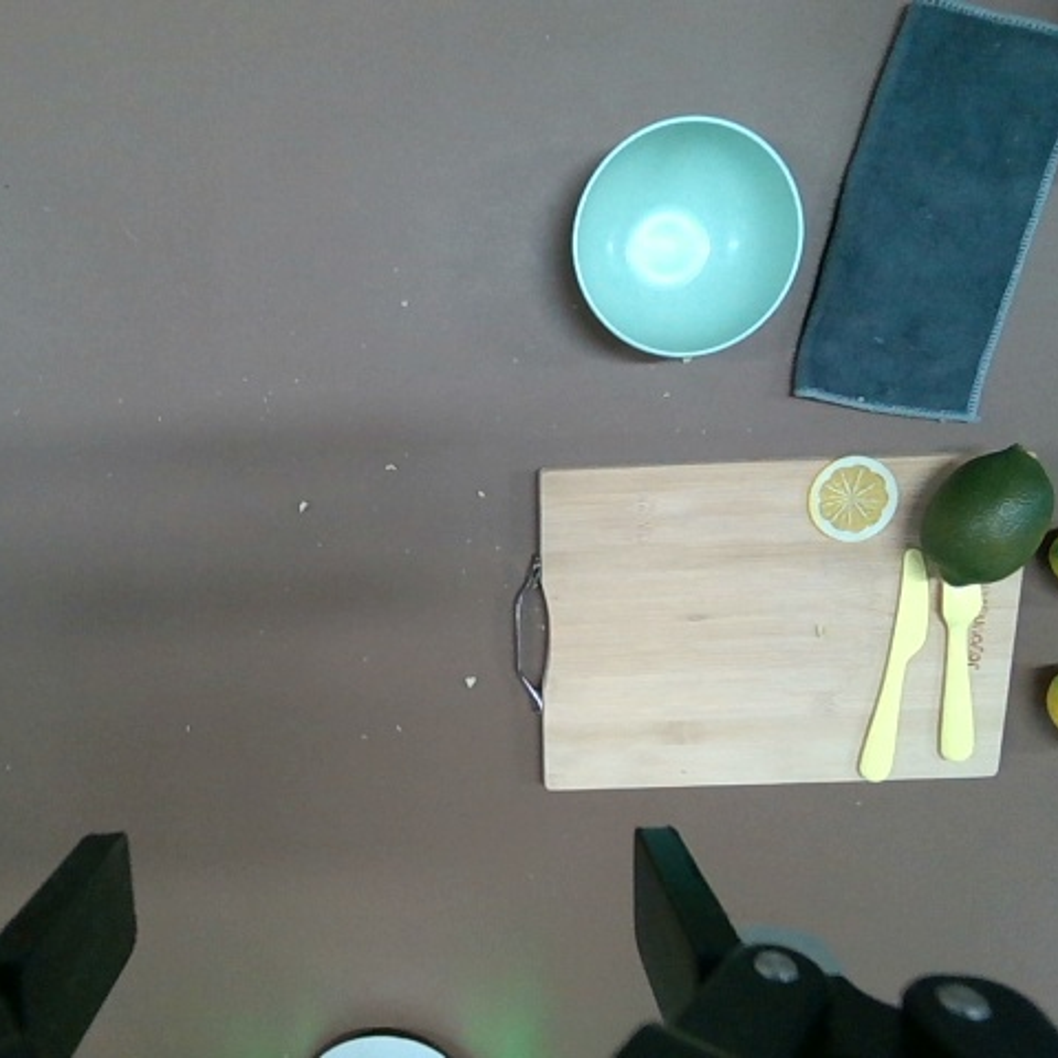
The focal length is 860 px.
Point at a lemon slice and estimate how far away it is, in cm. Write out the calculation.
Position in the image: (856, 490)
Endpoints: (810, 498), (898, 498)
Size in pixels = 898 − 810 = 88 px
Real size ≈ 5.8 cm
Depth = focal length × real size ÷ size in pixels = 860 × 5.8 ÷ 88 = 56.7 cm
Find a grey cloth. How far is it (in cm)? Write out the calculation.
Position in the image: (977, 98)
Endpoints: (846, 179), (1030, 241)
Size in pixels = √((1030 − 846)² + (241 − 179)²) = 194 px
Real size ≈ 12.5 cm
Depth = focal length × real size ÷ size in pixels = 860 × 12.5 ÷ 194 = 55.4 cm
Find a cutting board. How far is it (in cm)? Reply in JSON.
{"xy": [724, 633], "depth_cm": 58.9}
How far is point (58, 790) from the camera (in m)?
0.64
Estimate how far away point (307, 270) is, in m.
0.55
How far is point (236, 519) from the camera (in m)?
0.59
